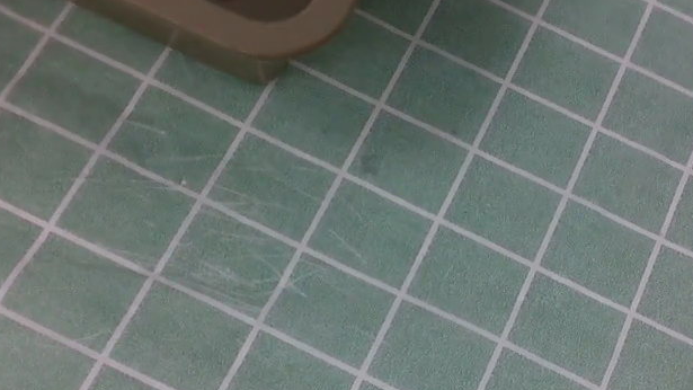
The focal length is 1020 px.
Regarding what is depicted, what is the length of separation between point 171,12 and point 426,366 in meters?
0.17

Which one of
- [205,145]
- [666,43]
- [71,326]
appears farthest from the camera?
[666,43]

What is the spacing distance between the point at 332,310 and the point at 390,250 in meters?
0.04

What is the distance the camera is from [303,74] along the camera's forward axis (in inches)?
18.61

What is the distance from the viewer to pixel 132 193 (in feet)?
1.46

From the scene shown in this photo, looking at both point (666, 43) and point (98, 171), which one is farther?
point (666, 43)

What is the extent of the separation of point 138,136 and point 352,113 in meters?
0.09

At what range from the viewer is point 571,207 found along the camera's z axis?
457mm

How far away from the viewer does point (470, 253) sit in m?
0.45

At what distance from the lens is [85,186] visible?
445 millimetres

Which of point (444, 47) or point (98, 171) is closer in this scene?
point (98, 171)

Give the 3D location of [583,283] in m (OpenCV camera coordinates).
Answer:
(0.104, 0.039, 0.443)

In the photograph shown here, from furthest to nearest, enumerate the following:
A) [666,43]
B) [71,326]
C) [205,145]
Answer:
[666,43]
[205,145]
[71,326]

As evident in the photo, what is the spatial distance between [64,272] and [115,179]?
45 millimetres

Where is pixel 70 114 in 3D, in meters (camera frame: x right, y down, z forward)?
(-0.118, -0.034, 0.457)

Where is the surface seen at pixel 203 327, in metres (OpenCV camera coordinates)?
(-0.058, 0.054, 0.425)

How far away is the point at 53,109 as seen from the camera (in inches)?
18.03

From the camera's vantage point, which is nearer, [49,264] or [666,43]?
[49,264]

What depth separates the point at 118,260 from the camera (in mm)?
433

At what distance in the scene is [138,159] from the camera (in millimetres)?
451

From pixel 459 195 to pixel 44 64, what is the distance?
19.0 cm

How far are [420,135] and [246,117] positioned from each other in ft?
0.26

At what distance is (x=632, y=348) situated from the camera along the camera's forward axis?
43.3cm
